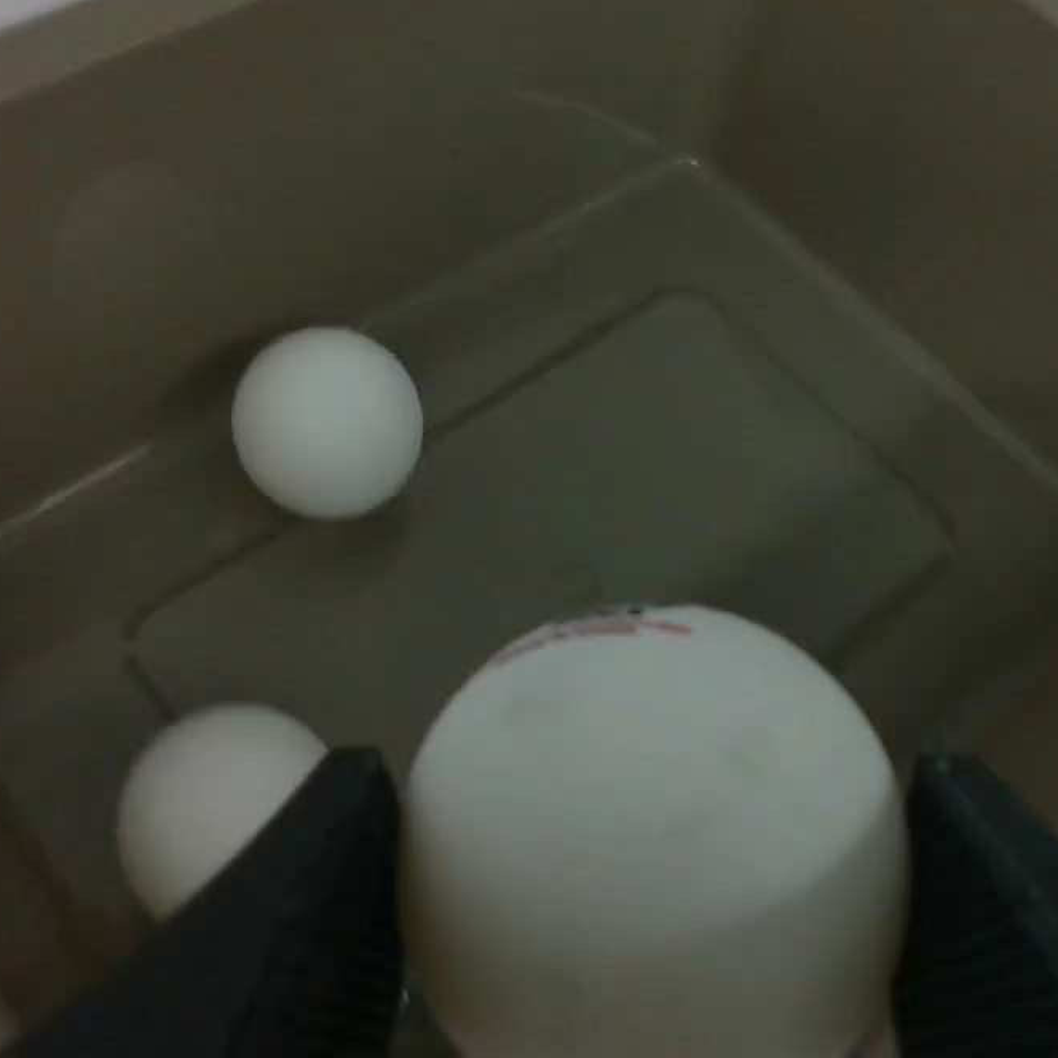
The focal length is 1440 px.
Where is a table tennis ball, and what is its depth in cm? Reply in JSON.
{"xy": [653, 829], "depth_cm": 10.2}
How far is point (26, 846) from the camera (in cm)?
27.3
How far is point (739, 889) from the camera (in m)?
0.10
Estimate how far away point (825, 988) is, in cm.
10.2
